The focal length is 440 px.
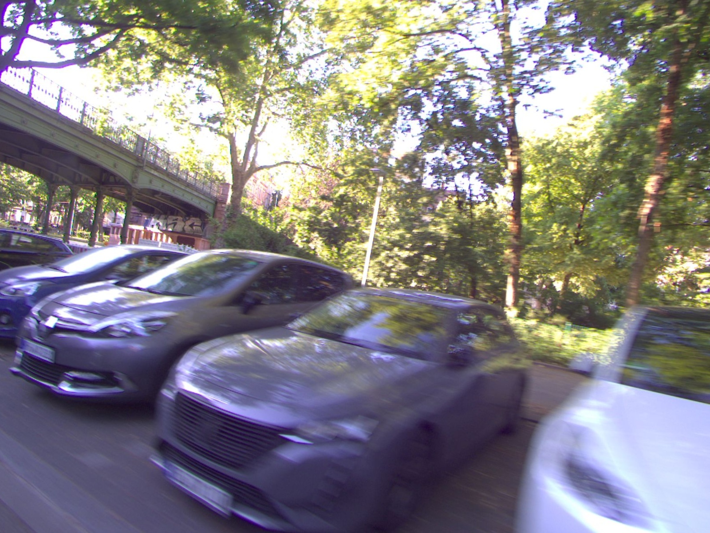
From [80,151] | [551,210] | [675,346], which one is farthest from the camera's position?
[551,210]

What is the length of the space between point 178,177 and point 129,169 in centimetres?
617

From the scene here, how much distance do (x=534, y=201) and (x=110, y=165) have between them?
2526 cm

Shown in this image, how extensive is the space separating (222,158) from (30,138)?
935 cm

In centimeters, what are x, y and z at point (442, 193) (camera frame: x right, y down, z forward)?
(302, -240, 1491)

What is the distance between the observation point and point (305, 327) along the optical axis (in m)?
3.91

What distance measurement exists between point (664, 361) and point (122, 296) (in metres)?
4.84

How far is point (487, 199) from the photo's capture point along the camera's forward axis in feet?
56.1

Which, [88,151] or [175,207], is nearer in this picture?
[88,151]

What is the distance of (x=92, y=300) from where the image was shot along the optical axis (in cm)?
424

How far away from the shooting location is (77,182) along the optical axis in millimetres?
32635

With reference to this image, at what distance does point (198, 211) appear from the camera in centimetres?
4445

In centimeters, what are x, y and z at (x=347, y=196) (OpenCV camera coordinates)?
(-30, -288, 1901)

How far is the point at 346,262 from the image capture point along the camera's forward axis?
1764 cm

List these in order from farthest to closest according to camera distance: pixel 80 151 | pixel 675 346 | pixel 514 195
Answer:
pixel 80 151 → pixel 514 195 → pixel 675 346

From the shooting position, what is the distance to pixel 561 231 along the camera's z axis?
85.2 ft

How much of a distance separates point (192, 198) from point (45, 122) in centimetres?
1593

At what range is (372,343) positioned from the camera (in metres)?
4.76

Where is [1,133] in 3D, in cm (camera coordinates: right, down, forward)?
(-1659, -601, 2194)

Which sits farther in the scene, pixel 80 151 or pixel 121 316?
pixel 80 151

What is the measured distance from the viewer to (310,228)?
1835 cm

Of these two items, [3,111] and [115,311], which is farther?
[3,111]

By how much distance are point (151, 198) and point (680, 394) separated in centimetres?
3833
